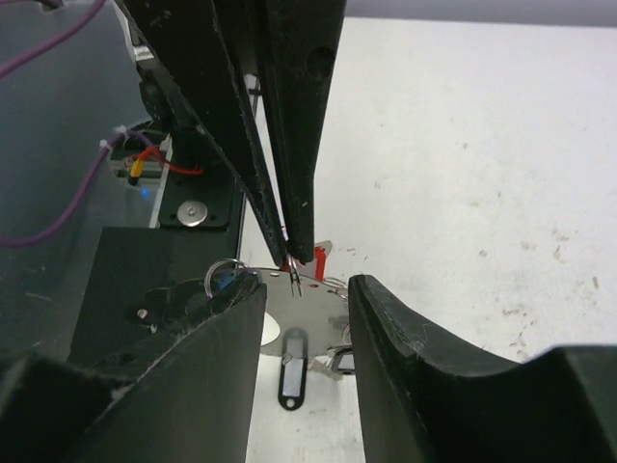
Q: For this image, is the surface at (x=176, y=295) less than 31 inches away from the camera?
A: yes
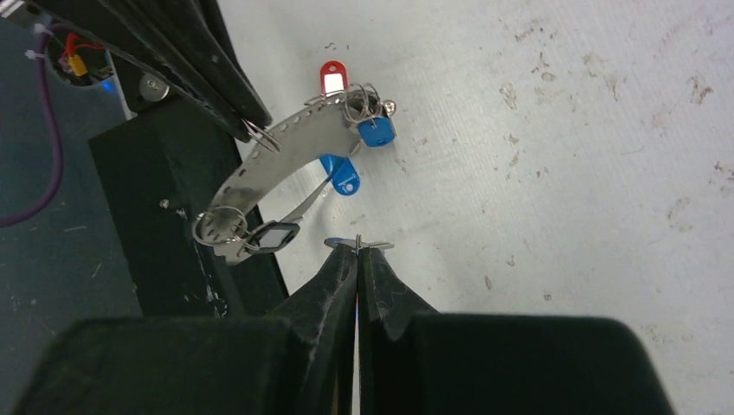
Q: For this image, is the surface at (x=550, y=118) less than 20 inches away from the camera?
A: yes
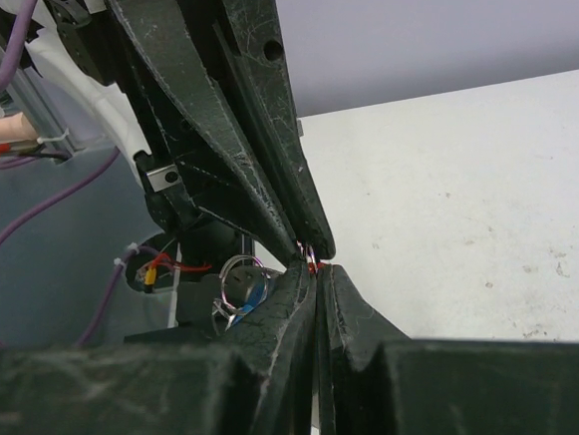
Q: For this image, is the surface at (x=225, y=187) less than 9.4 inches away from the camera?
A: yes
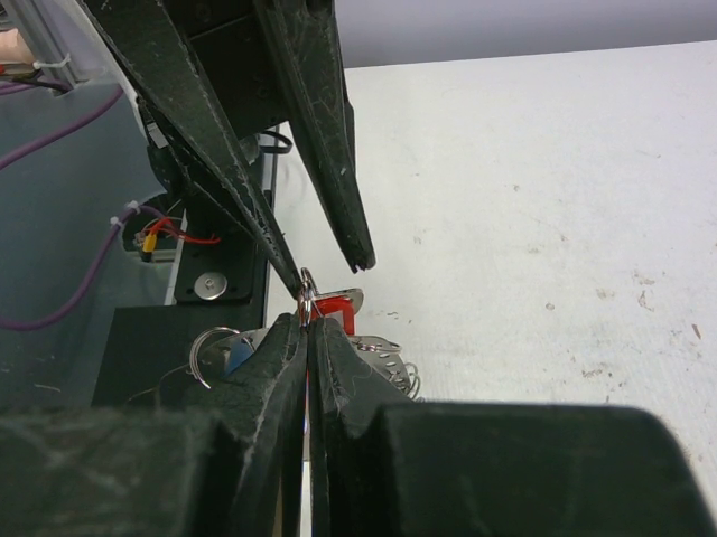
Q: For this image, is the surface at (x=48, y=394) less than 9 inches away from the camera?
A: no
